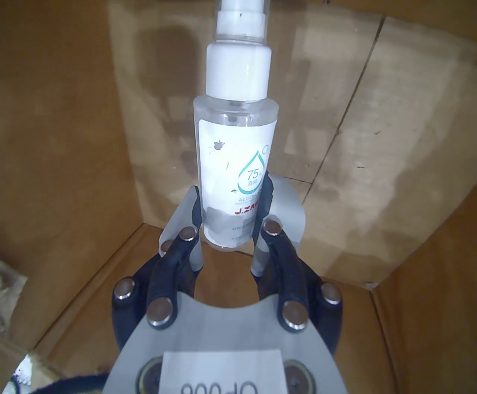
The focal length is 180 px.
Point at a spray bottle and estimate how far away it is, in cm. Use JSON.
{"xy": [234, 116], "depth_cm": 7.2}
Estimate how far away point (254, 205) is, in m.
0.10
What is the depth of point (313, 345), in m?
0.05
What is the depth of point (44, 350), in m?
0.12
